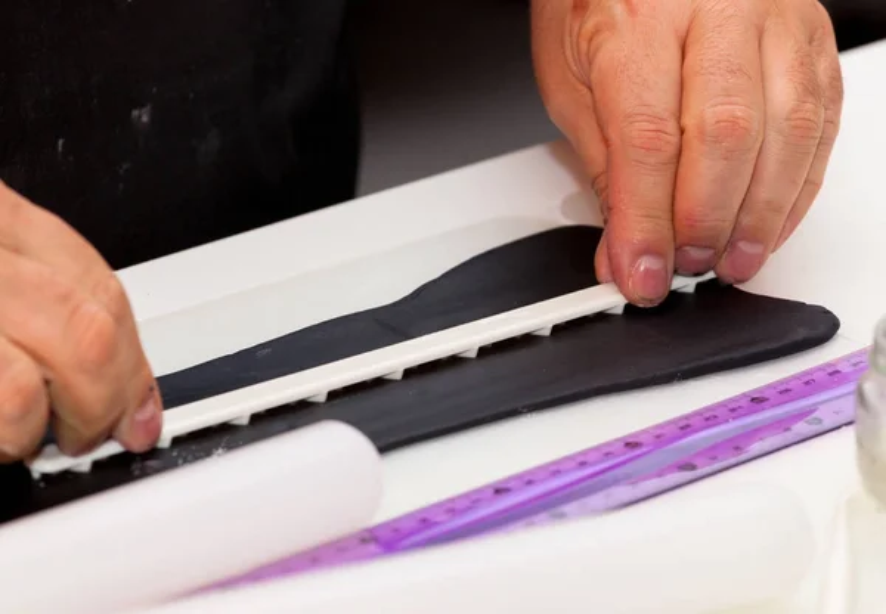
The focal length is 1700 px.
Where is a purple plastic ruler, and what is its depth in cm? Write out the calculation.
Position in the image: (613, 470)
Opposite edges: (210, 589), (866, 368)
Apparent size = sqrt((866 - 210)**2 + (589 - 368)**2) = 692 px
Physical size ~ 17.6 cm
Depth = focal length * physical size / apparent size = 1700 * 17.6 / 692 = 43.2 cm
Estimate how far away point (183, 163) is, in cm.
59.8
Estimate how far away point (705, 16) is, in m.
0.493
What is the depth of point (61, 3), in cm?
53.6
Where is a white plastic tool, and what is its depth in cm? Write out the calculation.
Position in the image: (368, 368)
Opposite edges: (31, 468), (711, 273)
Apparent size = sqrt((711 - 31)**2 + (468 - 273)**2) = 707 px
Physical size ~ 18.7 cm
Depth = focal length * physical size / apparent size = 1700 * 18.7 / 707 = 45.0 cm
